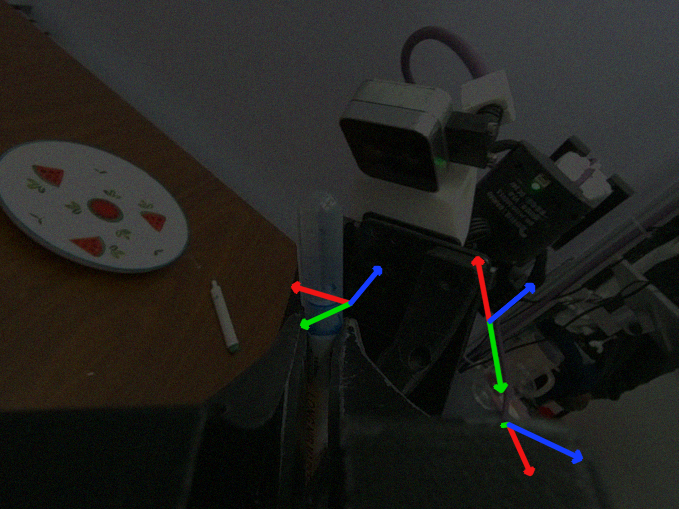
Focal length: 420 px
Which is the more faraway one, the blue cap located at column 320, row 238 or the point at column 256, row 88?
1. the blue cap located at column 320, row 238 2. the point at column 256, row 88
2
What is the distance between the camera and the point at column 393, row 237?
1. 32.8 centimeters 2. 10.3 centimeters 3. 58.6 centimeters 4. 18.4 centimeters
4
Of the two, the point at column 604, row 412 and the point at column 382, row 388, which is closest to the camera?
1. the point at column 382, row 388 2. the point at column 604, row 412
1
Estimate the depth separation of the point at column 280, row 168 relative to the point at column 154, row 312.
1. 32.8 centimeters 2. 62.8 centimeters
1
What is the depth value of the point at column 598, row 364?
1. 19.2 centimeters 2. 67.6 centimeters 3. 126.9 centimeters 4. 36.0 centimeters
3
